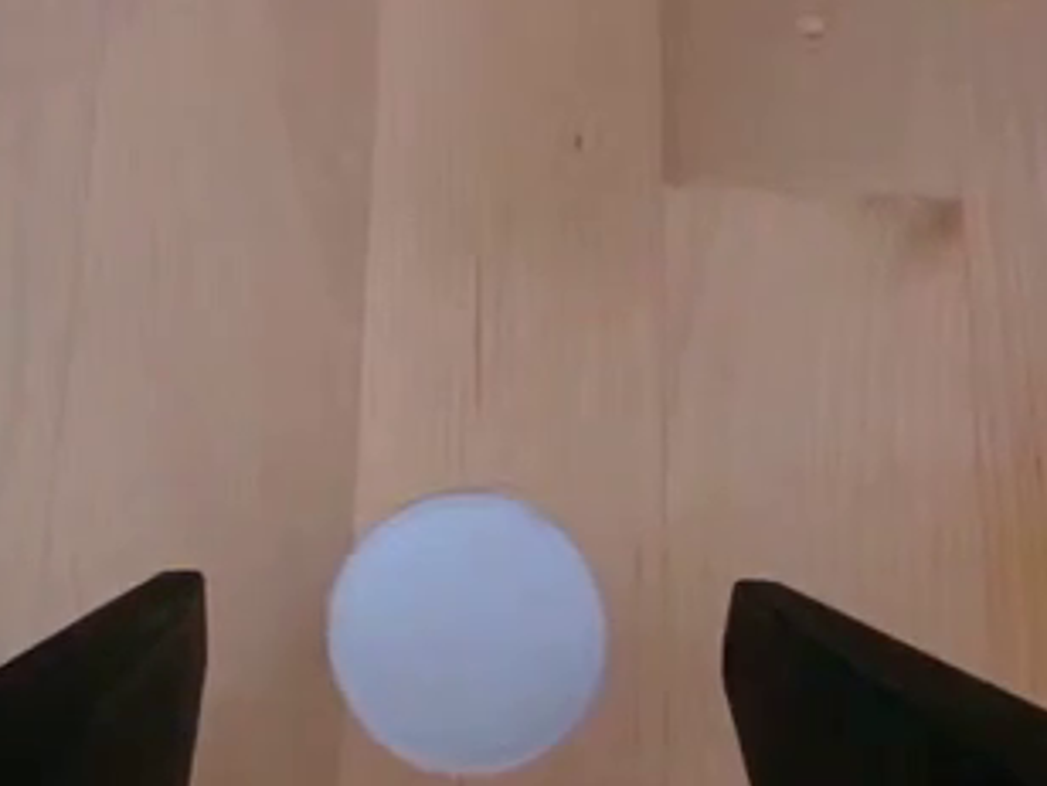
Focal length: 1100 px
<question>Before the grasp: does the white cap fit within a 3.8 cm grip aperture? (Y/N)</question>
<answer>Y</answer>
